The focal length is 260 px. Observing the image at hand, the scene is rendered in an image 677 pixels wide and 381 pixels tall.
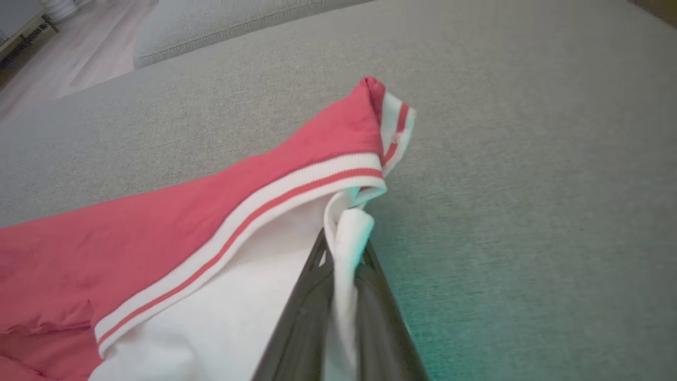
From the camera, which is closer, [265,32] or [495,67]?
[495,67]

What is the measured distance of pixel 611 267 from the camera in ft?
0.390

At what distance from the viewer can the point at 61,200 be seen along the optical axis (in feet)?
0.684

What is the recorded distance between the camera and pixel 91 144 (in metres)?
0.242

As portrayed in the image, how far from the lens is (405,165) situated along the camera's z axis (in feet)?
0.546

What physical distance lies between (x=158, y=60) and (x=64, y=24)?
308.9 cm

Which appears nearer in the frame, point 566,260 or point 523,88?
point 566,260

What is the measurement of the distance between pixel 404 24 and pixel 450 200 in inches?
8.24

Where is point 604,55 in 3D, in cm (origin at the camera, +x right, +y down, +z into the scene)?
(20.9, -12.3, 19.2)

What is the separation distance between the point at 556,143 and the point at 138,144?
318mm

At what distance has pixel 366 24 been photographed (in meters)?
0.270

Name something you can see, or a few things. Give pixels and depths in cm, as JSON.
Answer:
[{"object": "white cloth", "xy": [346, 233], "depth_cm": 8.3}]

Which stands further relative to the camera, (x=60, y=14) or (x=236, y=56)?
(x=60, y=14)

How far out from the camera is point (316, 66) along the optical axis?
0.237m

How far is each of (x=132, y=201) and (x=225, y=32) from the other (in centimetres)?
41.6

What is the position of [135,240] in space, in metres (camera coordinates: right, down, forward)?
(-0.127, 0.018, 0.161)

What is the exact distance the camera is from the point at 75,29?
1.972 meters

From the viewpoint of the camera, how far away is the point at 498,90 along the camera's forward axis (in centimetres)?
18.7
